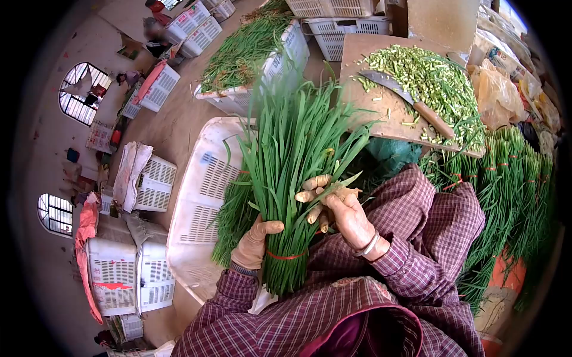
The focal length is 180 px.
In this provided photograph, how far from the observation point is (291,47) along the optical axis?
774 mm

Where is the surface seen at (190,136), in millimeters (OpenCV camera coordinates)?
(-807, -350, 1290)

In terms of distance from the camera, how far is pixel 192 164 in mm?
674

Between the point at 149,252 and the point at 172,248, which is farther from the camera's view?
the point at 149,252

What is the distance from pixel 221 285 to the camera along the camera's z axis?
0.320 meters

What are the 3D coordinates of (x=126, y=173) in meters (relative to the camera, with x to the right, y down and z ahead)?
(-1.234, -0.048, 0.956)

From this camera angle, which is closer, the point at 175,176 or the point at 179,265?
the point at 179,265

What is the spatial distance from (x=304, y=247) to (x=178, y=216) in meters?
0.570

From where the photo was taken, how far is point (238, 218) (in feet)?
2.319

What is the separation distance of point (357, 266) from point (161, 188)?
4.433ft

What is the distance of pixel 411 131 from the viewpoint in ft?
1.148

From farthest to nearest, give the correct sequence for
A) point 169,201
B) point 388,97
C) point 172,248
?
point 169,201 > point 172,248 > point 388,97

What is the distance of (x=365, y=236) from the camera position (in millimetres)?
231

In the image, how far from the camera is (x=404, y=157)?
20.17 inches

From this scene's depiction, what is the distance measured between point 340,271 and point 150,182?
4.232 ft

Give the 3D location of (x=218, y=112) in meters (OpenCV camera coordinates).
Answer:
(-0.541, -0.502, 1.220)

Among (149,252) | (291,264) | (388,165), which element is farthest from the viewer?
(149,252)

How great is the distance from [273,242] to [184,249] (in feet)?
1.931

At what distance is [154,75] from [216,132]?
1.991 m

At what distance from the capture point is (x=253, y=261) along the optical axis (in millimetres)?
333

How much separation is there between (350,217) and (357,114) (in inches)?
11.17

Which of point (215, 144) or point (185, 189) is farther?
point (215, 144)

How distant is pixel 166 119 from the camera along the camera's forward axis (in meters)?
1.665
